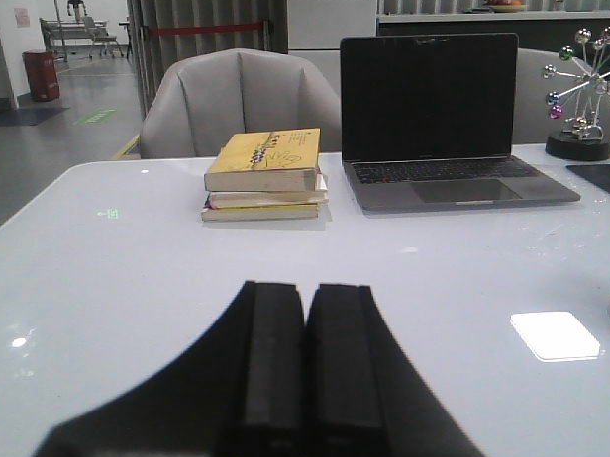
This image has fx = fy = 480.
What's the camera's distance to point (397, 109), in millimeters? Depth: 814 millimeters.
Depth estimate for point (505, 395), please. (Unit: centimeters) I'd say 35.3 centimeters.
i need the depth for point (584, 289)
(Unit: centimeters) I'd estimate 47.4 centimeters.
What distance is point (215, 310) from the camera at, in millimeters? 455 millimeters or so.
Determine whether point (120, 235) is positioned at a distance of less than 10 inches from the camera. No
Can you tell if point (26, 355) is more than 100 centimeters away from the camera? No
